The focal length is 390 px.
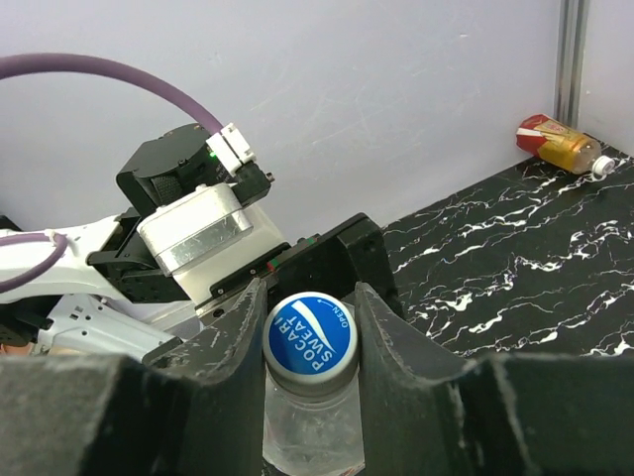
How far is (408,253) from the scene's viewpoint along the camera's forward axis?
2.385ft

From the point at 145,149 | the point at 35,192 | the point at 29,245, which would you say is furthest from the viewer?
the point at 35,192

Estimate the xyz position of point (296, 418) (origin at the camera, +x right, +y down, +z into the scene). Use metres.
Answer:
(-0.008, 0.059, 0.130)

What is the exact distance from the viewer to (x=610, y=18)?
24.09 inches

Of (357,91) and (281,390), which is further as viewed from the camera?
(357,91)

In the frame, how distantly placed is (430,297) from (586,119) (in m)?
0.492

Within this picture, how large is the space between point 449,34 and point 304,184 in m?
0.355

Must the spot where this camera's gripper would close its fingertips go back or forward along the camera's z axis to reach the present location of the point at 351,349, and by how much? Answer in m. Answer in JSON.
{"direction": "back", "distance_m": 0.037}

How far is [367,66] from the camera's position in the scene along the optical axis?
63.9 centimetres

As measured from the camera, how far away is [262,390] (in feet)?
0.378

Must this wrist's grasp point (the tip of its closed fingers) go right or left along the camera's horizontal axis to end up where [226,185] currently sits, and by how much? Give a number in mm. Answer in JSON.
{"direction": "left", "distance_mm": 39}

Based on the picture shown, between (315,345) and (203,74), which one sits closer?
(315,345)

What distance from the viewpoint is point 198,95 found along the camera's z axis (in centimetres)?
60.6

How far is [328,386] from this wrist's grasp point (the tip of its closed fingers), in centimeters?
4.4

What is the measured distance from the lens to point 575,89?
73.6 cm

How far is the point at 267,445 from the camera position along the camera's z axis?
0.141 meters

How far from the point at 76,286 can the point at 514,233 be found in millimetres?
648

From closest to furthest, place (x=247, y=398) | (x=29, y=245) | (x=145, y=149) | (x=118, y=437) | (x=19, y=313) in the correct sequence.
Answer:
(x=118, y=437), (x=247, y=398), (x=145, y=149), (x=29, y=245), (x=19, y=313)

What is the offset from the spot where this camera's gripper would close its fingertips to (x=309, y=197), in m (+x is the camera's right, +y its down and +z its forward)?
(-0.020, -0.106, 0.614)

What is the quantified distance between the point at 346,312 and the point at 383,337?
2.8 centimetres

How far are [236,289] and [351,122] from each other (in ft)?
1.787

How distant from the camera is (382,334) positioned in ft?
0.305

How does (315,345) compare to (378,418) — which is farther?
(315,345)

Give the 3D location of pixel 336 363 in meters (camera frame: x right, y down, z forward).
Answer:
(0.004, 0.034, 0.110)

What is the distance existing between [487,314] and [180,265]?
0.535 metres

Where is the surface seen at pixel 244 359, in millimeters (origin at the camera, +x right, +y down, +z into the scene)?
(-17, 26, 86)

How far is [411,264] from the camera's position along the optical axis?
70.5cm
